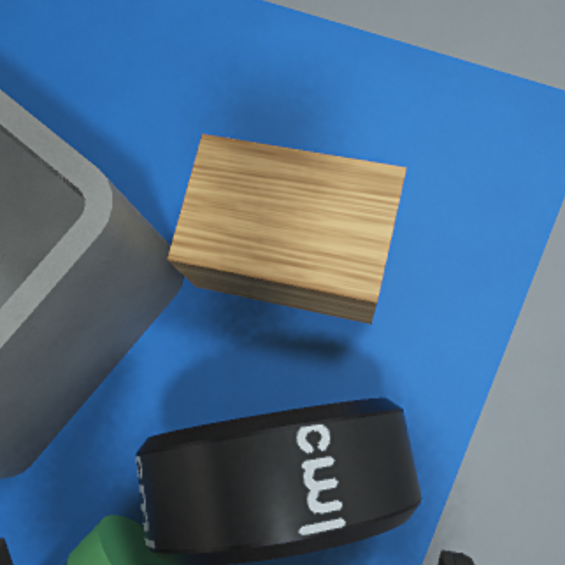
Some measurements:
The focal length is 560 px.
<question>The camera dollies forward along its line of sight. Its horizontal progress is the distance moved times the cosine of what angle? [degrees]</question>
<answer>74°</answer>
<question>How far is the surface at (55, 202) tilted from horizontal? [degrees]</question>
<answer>0°</answer>
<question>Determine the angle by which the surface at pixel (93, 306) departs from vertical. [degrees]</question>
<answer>0°</answer>
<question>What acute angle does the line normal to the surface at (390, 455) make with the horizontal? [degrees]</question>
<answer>35°</answer>
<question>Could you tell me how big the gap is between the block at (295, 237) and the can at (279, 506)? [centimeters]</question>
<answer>3.2 cm</answer>
